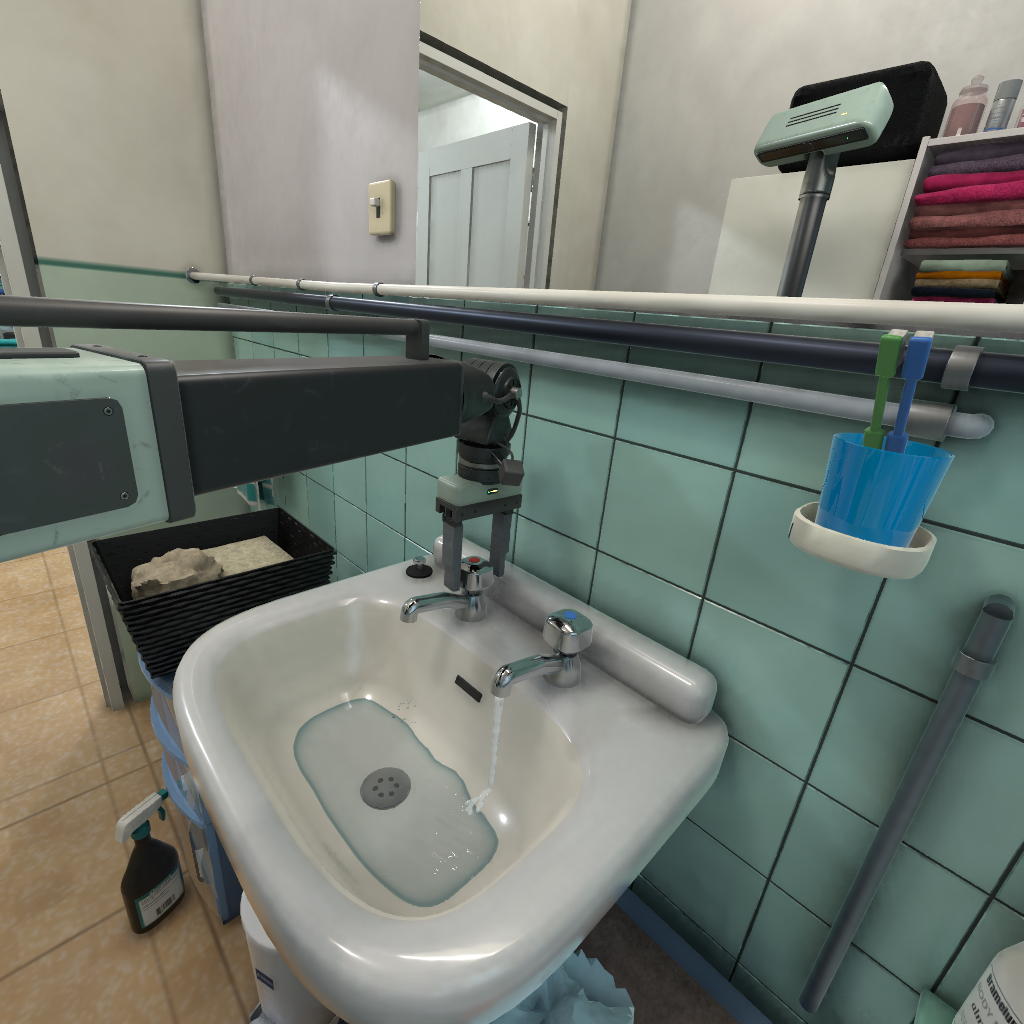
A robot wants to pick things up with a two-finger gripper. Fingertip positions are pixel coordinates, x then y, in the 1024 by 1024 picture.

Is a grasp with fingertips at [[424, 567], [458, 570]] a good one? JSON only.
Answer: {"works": false, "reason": "finger_hits_object"}

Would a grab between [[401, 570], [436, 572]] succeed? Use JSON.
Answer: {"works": true}

